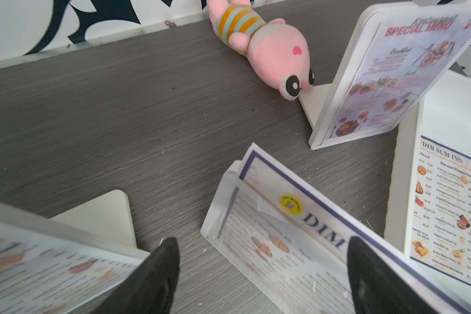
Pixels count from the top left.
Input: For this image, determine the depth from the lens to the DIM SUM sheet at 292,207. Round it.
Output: Close to 12 centimeters.
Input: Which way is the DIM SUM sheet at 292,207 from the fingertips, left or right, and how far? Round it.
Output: About 2 centimeters to the right.
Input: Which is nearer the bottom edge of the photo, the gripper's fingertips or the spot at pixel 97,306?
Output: The spot at pixel 97,306 is closer to the bottom edge than the gripper's fingertips.
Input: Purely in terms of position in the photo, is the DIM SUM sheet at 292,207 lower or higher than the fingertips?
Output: In the photo, the DIM SUM sheet at 292,207 appears higher than the fingertips.
